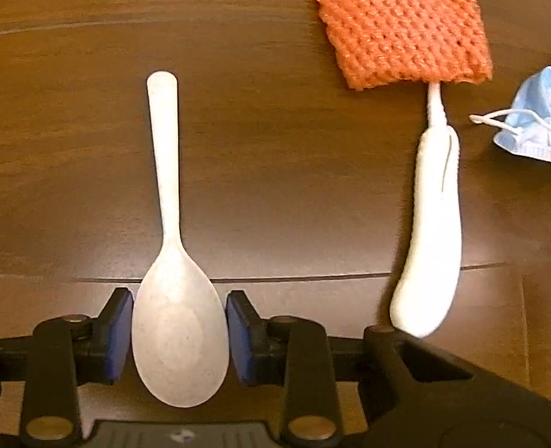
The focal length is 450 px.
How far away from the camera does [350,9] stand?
214 mm

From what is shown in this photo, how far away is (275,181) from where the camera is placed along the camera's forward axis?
0.201m

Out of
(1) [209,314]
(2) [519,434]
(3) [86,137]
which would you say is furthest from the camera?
(3) [86,137]

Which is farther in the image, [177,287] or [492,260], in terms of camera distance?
[492,260]

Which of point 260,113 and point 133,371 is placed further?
point 260,113

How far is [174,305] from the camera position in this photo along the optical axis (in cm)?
15.5

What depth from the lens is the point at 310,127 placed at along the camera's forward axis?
212 millimetres

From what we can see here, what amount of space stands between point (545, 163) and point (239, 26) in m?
0.195

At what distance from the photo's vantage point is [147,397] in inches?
6.32

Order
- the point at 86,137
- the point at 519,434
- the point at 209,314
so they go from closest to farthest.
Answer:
the point at 519,434, the point at 209,314, the point at 86,137

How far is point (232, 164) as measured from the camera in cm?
20.0

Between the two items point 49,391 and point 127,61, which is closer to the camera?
point 49,391

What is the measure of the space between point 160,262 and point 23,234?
6.7cm

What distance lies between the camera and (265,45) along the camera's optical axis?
22.5 cm

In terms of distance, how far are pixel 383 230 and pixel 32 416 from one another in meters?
0.169

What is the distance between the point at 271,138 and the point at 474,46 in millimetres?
121

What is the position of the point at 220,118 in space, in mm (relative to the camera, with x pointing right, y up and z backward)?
(-25, 49, -206)

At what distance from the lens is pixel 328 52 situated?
0.754ft

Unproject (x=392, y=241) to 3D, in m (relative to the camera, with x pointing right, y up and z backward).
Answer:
(0.054, -0.008, -0.200)

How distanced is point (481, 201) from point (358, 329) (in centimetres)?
9.4

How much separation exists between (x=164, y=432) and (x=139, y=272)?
0.407ft

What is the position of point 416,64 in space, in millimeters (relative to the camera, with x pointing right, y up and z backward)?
(72, 76, -204)

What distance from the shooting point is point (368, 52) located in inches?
8.10
